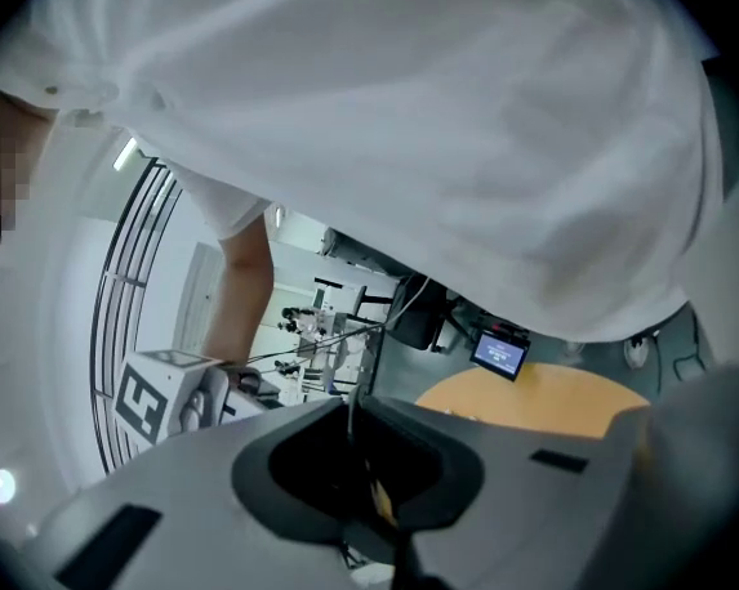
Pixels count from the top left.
1. What's the distance to pixel (315, 259) from the camera position?
A: 196.6 centimetres B: 426.3 centimetres C: 924.4 centimetres
A
2. What's the distance to pixel (284, 255) from the camera position?
A: 445.0 centimetres B: 290.2 centimetres C: 189.2 centimetres
C
3. What's the distance to pixel (482, 410) from the camera position?
A: 42.8 centimetres B: 70.1 centimetres
A
4. What's the distance to pixel (448, 396) from the camera position?
A: 54.3 centimetres B: 178.6 centimetres C: 98.5 centimetres
A
